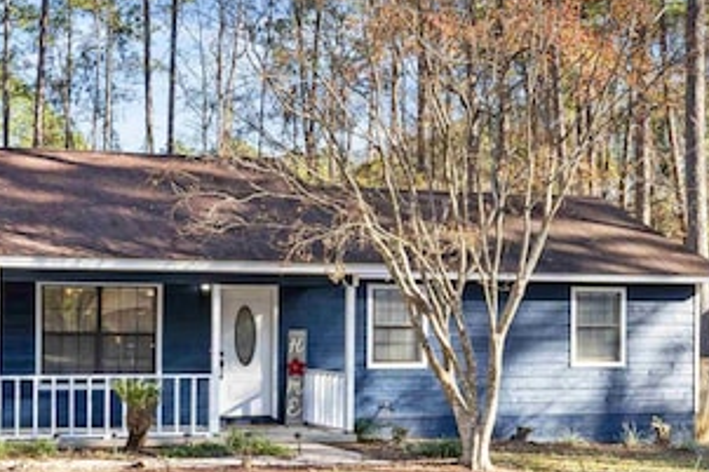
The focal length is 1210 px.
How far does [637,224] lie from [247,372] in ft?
22.1

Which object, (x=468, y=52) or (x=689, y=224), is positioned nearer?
(x=468, y=52)

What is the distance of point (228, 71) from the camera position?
14.5 meters

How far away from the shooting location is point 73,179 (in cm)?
1664

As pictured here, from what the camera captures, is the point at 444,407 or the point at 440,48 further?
the point at 444,407

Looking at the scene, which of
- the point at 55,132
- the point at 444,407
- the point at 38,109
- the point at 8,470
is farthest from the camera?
the point at 55,132

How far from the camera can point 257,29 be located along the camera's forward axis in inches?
540

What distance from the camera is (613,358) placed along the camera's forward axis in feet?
56.1

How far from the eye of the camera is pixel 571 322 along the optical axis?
16.9 metres

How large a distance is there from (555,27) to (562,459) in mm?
4789

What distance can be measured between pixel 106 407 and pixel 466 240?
15.7 feet

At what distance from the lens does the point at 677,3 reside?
93.3ft

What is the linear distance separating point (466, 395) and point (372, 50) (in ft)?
12.2

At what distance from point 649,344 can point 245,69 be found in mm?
7115

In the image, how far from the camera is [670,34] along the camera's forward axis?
27097 millimetres

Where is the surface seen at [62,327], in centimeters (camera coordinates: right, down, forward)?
(-365, 113, 1483)

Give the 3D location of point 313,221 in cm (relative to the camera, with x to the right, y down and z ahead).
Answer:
(-56, -19, 1654)

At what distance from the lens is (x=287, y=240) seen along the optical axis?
50.8 ft

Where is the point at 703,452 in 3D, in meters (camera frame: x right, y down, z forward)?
(4.33, 2.72, 15.58)

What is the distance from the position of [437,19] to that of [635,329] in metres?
6.51

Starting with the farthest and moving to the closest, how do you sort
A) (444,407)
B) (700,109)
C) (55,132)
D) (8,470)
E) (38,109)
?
(55,132) > (38,109) > (700,109) > (444,407) > (8,470)

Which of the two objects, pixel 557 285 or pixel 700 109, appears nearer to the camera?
pixel 557 285

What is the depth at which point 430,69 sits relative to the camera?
12600mm
